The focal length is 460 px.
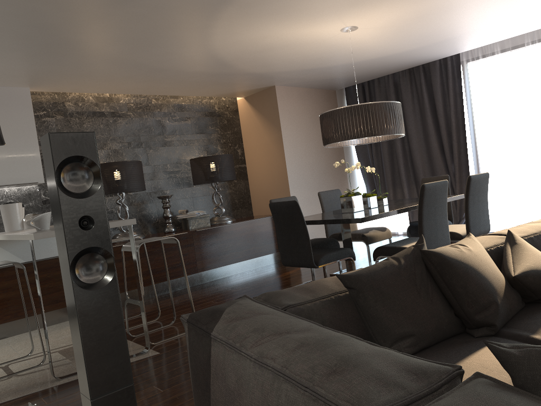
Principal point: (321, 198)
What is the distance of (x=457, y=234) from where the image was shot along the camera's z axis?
4084 mm

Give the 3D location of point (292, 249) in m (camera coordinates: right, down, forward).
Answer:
(-0.24, 0.42, 3.84)

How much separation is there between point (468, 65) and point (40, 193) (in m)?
5.70

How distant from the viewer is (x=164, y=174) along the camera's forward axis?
20.8 ft

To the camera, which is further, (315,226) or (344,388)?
(315,226)

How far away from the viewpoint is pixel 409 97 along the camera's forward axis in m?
6.92

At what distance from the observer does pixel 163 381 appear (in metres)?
2.86

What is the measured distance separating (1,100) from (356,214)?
387cm

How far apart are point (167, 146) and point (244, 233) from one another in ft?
5.26

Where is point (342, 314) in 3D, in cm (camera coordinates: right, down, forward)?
(8, 44, 174)

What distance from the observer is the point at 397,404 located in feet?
2.78

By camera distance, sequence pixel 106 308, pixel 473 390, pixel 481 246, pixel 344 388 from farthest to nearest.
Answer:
1. pixel 481 246
2. pixel 106 308
3. pixel 344 388
4. pixel 473 390

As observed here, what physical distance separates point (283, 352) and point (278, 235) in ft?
9.19

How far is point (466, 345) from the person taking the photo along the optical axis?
1647 mm

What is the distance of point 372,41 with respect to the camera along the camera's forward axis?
5.01 m

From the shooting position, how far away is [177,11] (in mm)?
3509

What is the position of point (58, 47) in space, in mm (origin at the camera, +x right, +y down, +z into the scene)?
(-2215, -1274, 3921)

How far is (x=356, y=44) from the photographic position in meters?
5.03

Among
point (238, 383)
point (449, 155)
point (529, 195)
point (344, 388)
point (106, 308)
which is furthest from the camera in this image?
point (449, 155)

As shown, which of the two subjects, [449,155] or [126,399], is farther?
[449,155]

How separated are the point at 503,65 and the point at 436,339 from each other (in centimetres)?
543

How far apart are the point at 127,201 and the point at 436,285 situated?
16.7 ft
